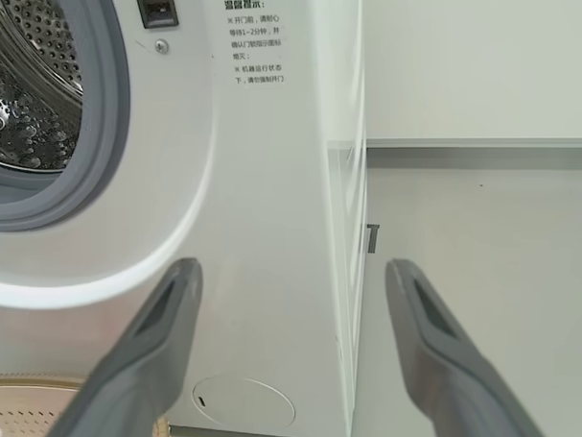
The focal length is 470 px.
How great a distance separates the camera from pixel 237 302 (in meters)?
0.375

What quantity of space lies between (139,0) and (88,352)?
1.048 ft

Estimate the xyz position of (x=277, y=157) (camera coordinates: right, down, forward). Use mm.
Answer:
(-9, -38, 297)

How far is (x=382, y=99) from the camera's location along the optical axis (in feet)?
2.827

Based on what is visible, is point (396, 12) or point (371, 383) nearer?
point (371, 383)

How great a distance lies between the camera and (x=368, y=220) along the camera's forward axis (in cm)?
85.1

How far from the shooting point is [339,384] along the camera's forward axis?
1.379ft

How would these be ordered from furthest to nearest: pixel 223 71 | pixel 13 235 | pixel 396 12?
1. pixel 396 12
2. pixel 13 235
3. pixel 223 71

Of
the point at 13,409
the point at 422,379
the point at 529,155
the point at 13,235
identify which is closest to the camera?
the point at 422,379

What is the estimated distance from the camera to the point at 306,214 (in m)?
0.319

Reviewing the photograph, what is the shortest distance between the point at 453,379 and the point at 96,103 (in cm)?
29.2

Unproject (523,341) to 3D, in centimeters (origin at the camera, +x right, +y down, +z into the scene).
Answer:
(29.7, 15.6, 60.0)

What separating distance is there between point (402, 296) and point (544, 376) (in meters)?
0.554

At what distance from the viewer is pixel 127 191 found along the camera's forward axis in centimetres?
34.9

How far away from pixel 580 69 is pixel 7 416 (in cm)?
93.5

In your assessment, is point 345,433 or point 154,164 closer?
point 154,164

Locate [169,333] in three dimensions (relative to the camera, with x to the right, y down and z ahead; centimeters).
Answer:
(-2.3, 2.1, 8.6)

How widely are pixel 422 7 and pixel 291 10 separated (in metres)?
0.598

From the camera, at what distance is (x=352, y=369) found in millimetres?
487

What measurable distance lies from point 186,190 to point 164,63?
87 millimetres

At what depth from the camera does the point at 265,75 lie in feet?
0.885

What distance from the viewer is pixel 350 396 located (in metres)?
0.471

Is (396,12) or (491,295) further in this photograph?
(396,12)
